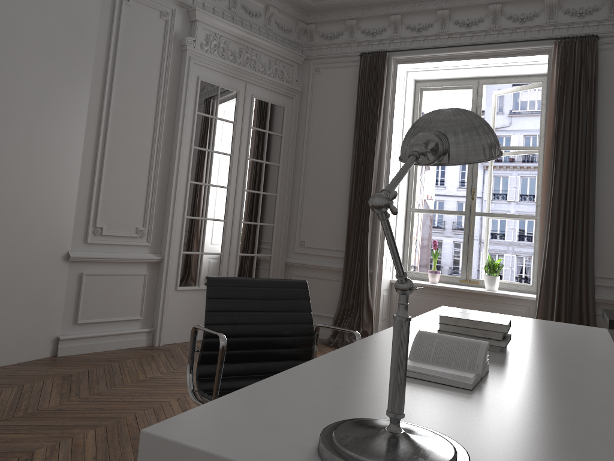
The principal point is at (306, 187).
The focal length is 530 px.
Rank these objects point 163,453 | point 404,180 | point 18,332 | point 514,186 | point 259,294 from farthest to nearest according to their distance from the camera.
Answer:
point 514,186 > point 404,180 > point 18,332 > point 259,294 > point 163,453

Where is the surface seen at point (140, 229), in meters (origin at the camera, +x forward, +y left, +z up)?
(4.67, 1.47, -0.37)

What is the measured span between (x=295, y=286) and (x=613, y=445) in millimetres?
1411

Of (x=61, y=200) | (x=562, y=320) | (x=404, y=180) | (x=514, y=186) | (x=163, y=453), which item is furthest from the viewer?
(x=514, y=186)

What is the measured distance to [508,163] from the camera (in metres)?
8.48

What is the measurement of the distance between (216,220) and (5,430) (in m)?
2.77

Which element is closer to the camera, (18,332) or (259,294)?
(259,294)

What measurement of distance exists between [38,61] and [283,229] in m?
3.00

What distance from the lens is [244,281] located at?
223 centimetres

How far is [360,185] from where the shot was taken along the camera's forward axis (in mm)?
5655

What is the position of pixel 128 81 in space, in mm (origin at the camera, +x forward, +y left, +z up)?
(4598, 1548, 919)

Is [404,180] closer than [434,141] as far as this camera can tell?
No

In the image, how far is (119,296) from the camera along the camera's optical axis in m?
4.54

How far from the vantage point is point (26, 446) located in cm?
254

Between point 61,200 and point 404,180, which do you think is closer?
point 61,200

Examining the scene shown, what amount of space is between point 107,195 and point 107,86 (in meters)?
0.92

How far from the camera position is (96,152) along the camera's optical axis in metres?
4.39

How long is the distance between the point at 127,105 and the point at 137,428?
2718 mm

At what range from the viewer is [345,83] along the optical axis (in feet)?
19.6

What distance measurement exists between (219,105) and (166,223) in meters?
1.29

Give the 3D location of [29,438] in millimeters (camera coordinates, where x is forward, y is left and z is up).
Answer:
(2633, 1380, -1246)

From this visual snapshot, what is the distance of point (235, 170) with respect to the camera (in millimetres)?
5433

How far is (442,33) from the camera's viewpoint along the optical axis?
5.47 meters
